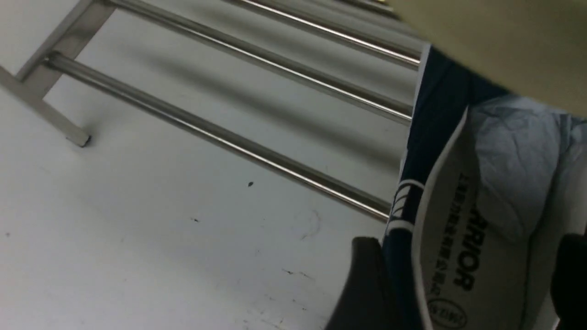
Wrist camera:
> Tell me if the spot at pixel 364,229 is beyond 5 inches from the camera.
Yes
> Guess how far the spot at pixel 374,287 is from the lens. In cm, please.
That's 9.4 centimetres.
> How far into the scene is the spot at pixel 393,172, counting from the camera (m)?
Its depth is about 0.277 metres.
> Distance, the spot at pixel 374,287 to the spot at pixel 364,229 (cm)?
About 17.4 centimetres apart.
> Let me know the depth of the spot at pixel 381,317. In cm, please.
8.5 centimetres.
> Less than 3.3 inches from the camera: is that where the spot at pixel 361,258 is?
No
